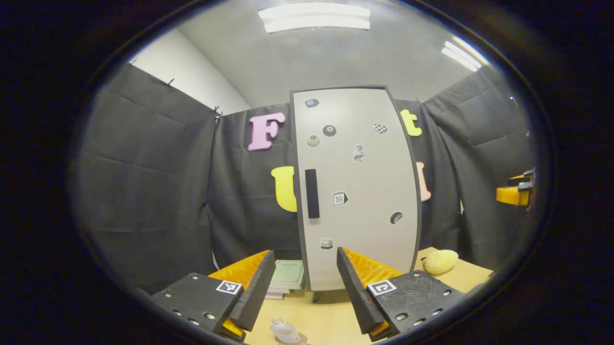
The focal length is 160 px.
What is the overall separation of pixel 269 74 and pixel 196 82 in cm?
123.4

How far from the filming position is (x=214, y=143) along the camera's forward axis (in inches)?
43.19

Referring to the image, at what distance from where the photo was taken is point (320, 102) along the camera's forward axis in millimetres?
521

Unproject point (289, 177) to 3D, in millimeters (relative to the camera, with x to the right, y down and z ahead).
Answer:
(-110, 26, 969)

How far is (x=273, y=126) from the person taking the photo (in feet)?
3.677

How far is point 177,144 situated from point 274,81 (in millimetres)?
2122

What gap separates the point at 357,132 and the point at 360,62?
2280mm

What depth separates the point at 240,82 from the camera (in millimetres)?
2019

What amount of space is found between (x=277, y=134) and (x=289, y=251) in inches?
36.60

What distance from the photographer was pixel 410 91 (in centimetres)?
208.7

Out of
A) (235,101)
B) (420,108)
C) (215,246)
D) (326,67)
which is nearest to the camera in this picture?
(215,246)

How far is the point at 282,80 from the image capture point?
7.042 feet

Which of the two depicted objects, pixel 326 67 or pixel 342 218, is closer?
pixel 342 218

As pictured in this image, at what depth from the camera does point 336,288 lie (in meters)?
0.389

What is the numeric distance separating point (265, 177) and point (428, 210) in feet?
3.812

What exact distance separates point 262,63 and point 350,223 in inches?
101.65

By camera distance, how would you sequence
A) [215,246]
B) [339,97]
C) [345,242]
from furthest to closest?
[215,246]
[339,97]
[345,242]

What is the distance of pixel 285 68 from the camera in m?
1.871

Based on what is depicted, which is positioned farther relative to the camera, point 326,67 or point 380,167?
point 326,67

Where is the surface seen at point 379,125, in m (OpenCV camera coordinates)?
(0.242, -0.180, 0.442)

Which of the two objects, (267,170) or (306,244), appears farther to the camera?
(267,170)

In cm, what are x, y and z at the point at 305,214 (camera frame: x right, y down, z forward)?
(-0.3, 14.5, 45.9)

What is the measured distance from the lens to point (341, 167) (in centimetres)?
45.3
